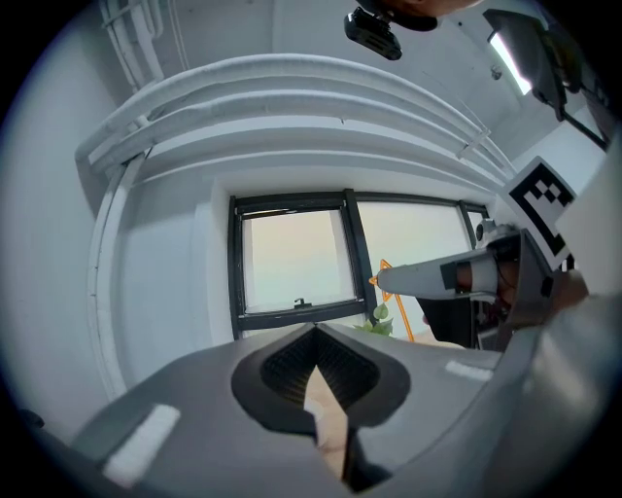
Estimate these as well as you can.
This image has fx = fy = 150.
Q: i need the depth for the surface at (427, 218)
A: 1.220 m
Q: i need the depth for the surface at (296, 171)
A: 0.843 m
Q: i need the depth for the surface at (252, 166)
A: 0.771 m
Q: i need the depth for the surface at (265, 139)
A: 0.795 m
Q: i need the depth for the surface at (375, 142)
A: 0.886 m
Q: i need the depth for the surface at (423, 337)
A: 0.556 m
